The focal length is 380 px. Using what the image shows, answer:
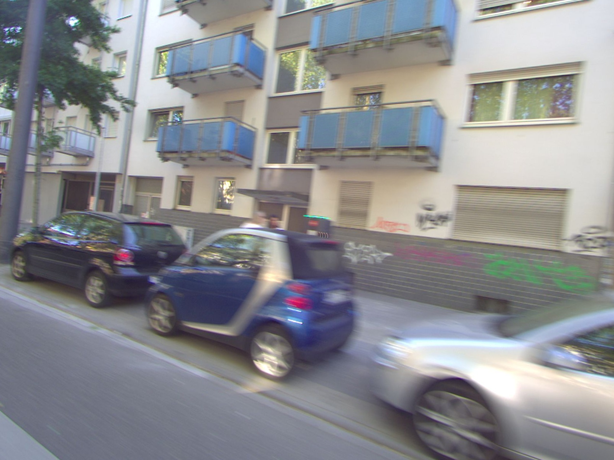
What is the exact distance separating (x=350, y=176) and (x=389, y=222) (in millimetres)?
1847

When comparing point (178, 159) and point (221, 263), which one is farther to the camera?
point (178, 159)

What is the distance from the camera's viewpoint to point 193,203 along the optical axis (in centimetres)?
1502

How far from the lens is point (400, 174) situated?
10.6 metres

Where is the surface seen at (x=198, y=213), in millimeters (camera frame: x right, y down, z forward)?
(-4242, -625, 14793)

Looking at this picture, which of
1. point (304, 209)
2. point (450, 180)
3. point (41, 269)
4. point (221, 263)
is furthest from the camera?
point (304, 209)

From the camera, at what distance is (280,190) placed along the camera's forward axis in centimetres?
1293

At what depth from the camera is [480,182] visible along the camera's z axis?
947cm

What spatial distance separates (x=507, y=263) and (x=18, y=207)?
11.5m

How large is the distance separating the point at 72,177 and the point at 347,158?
18.0 metres

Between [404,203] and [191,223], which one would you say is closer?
[404,203]

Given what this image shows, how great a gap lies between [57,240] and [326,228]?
4.70 meters

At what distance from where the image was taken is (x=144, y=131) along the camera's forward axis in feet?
56.0

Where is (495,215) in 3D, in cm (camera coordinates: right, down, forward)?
(466, -34, 933)

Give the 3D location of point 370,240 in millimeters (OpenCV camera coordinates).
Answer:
(1825, 293, 10897)

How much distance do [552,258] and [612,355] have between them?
556 centimetres

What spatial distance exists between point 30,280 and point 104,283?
258 centimetres

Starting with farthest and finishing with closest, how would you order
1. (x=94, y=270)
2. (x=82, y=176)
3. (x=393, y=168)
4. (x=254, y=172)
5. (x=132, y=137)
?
(x=82, y=176)
(x=132, y=137)
(x=254, y=172)
(x=393, y=168)
(x=94, y=270)

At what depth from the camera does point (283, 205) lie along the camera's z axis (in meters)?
13.0

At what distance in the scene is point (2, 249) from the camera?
8508 mm

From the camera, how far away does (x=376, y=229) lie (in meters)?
10.8

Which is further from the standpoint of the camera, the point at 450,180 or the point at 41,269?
the point at 450,180

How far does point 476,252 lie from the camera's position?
9377 mm
